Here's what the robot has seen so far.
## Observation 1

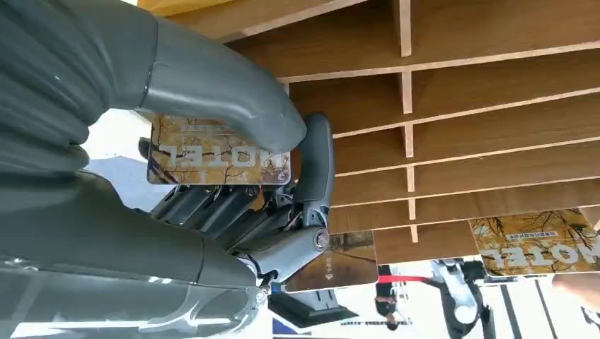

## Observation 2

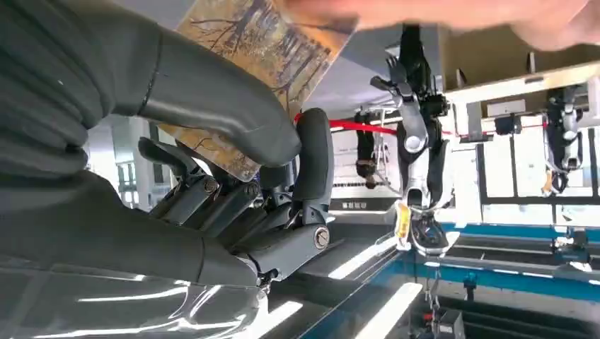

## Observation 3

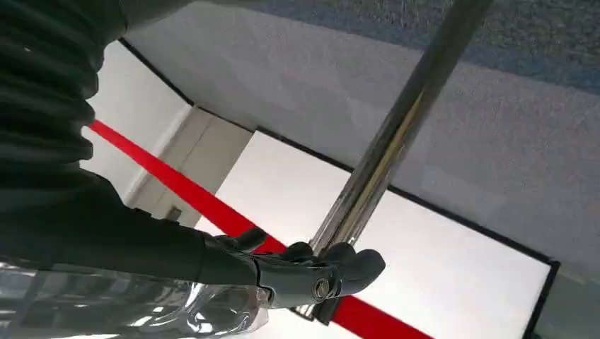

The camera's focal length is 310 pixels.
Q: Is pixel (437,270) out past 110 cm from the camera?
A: yes
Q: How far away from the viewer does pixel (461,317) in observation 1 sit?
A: 156 cm or so.
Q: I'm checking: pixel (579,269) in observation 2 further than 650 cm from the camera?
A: no
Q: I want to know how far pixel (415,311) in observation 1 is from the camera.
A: Around 676 cm.
